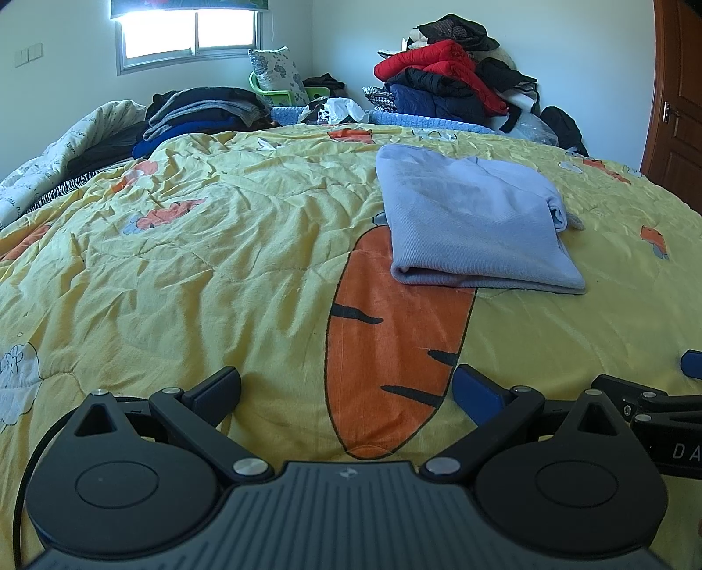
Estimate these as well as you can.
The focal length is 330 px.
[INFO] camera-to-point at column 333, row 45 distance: 2.120 meters
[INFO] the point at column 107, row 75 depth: 1.158 meters
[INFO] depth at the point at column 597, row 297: 0.190 meters
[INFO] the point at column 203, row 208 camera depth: 0.297 meters
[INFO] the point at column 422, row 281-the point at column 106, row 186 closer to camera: The point at column 422, row 281
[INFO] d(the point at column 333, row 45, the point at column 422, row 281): 2.773 meters
